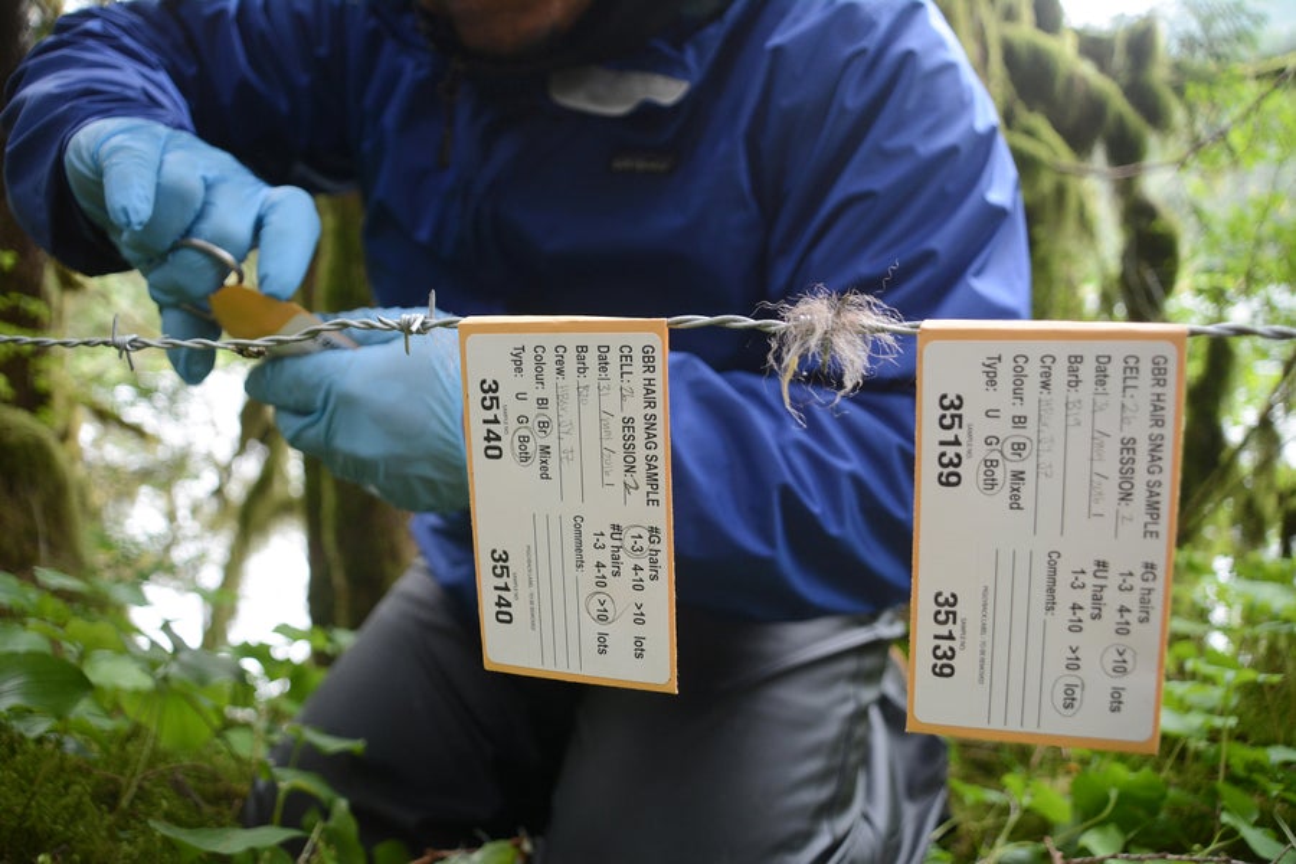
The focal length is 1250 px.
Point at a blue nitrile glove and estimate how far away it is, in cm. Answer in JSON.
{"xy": [179, 206], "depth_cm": 56.0}
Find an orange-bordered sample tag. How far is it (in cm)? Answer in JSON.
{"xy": [1043, 529], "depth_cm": 39.5}
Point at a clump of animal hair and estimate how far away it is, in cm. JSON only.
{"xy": [833, 339], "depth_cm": 41.7}
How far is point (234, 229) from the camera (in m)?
0.565
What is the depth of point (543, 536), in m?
0.437
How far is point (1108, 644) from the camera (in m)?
0.396
